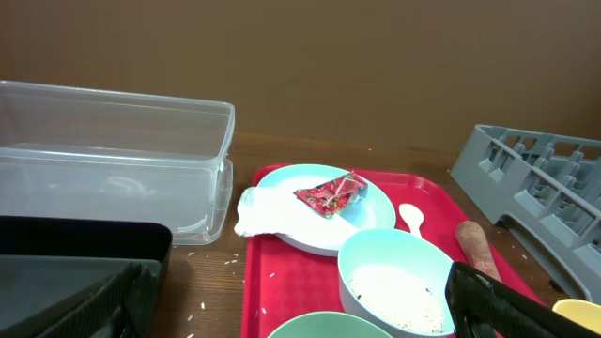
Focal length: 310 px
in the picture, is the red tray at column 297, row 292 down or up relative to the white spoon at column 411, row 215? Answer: Down
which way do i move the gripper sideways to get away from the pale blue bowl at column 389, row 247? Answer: Left
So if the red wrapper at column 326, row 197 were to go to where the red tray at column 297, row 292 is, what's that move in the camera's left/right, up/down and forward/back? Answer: Left by 3.5 cm; down by 8.4 cm; back by 8.7 cm
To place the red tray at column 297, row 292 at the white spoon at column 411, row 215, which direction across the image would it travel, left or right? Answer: Right
